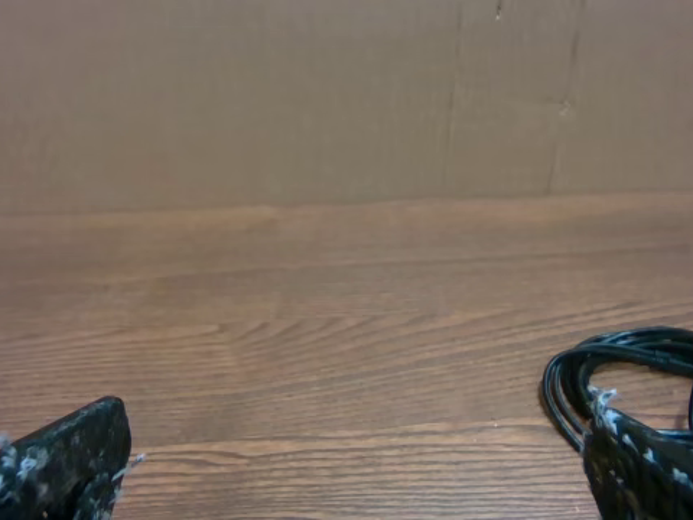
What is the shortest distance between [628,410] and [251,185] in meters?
0.479

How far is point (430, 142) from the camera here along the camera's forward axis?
23.30 inches

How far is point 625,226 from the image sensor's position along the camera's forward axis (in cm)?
53.7

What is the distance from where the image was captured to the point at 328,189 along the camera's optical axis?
2.028 feet

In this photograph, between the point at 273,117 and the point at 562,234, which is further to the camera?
the point at 273,117

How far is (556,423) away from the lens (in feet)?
0.974

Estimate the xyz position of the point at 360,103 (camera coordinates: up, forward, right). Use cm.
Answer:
(18.9, 56.6, 1.7)

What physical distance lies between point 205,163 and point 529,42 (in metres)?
0.416

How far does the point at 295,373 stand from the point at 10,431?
18.6 cm

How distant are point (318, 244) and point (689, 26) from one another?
509 millimetres

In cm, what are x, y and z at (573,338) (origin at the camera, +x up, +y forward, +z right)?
(-6.3, 36.8, 18.2)

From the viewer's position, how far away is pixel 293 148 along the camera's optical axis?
1.933 ft

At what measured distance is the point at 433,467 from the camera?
27.4cm

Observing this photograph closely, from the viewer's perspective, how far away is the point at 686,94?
575mm

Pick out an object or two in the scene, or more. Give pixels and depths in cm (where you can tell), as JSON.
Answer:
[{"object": "cables", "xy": [680, 379]}, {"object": "cardboard wall", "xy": [260, 101], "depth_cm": 56.0}]

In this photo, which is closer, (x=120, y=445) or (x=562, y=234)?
(x=120, y=445)

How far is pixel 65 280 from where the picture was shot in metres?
0.472

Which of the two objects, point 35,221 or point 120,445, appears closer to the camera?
point 120,445
